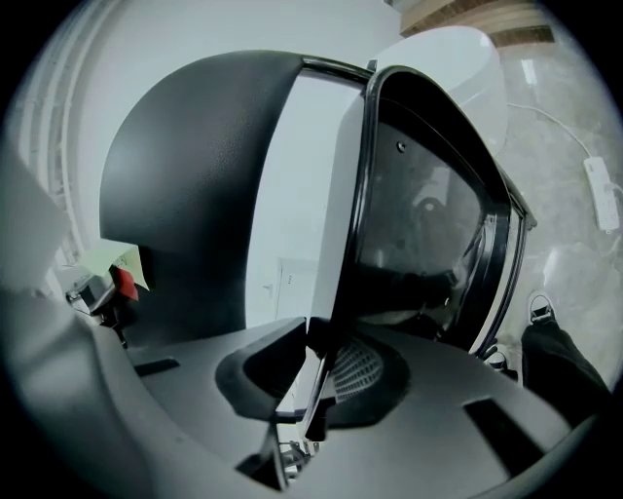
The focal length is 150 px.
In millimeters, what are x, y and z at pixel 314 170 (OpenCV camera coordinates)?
(15, -446, 817)

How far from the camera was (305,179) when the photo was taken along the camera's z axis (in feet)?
2.72

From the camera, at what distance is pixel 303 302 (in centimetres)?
77.0

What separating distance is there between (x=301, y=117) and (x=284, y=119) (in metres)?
0.09

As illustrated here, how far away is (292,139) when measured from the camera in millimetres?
715

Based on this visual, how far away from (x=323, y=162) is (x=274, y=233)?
20.85 inches

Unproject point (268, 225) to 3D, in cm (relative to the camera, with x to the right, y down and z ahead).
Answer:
(-27.2, -12.3, 88.2)

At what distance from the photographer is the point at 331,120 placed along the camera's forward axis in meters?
0.70

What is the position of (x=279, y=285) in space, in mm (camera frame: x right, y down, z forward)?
(-157, 191, 689)

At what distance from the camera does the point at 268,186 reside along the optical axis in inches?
31.45

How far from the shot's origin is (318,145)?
2.487ft

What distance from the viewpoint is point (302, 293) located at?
0.75 metres

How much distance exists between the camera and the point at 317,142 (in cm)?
74.9

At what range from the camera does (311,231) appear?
37.98 inches
